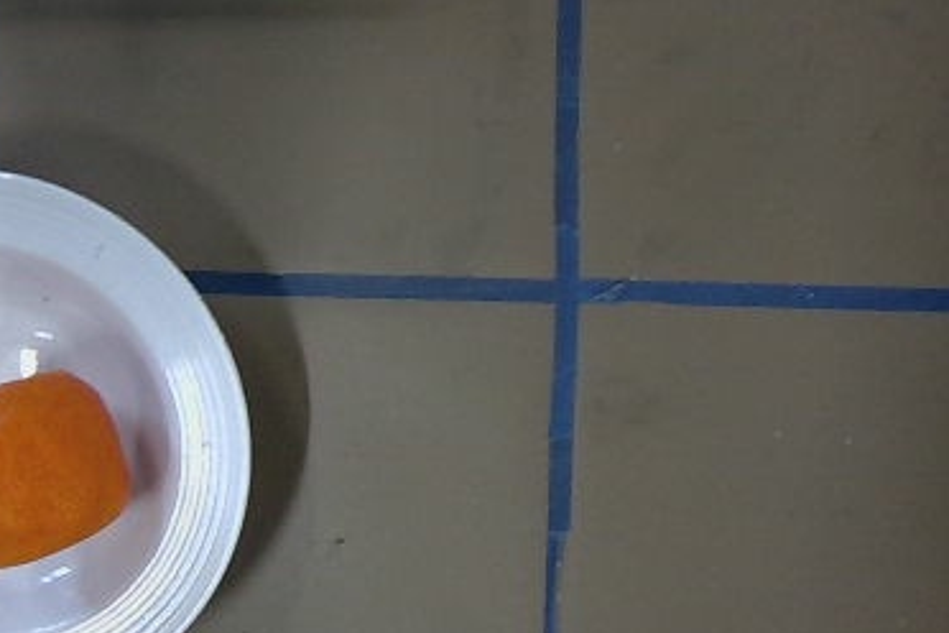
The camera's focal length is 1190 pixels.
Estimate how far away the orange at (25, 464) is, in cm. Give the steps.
Actual size ~ 6.6 cm
Edge pixels: (0, 385), (54, 550)
Size in pixels = sqrt((54 - 0)**2 + (550 - 385)**2) = 174 px
Distance from the camera = focal length * actual size / size in pixels = 1190 * 6.6 / 174 = 45.1 cm
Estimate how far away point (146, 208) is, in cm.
49.5
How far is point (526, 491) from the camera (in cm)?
50.0
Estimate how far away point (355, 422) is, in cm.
50.1
